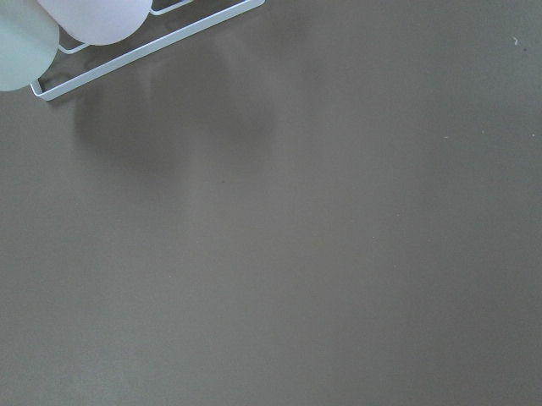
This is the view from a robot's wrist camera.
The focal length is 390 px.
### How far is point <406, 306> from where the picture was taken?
34.6 cm.

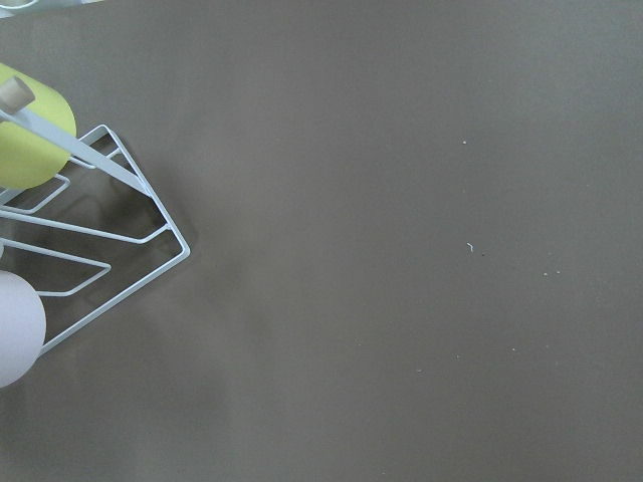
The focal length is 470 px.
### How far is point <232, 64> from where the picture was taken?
40.6 cm.

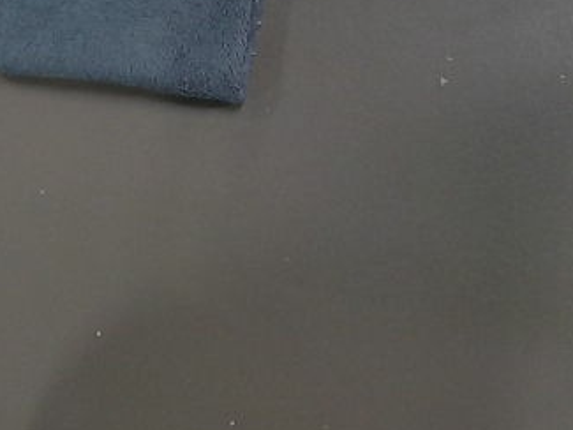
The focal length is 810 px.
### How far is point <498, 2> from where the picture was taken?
32.9 cm.

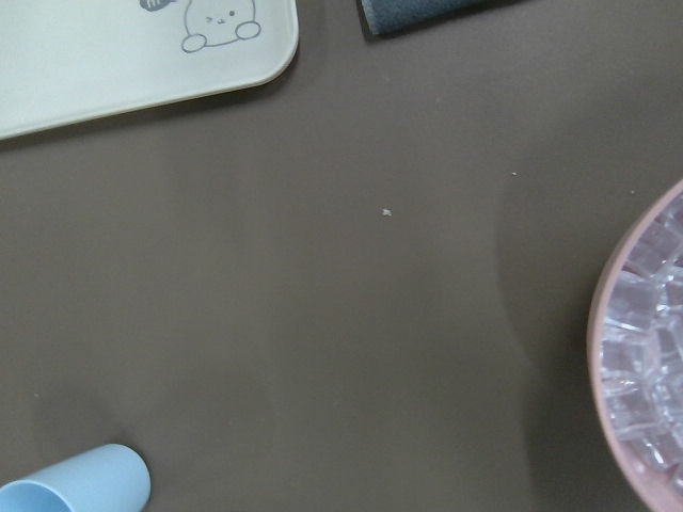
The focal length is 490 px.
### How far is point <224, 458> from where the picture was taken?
36.5 cm.

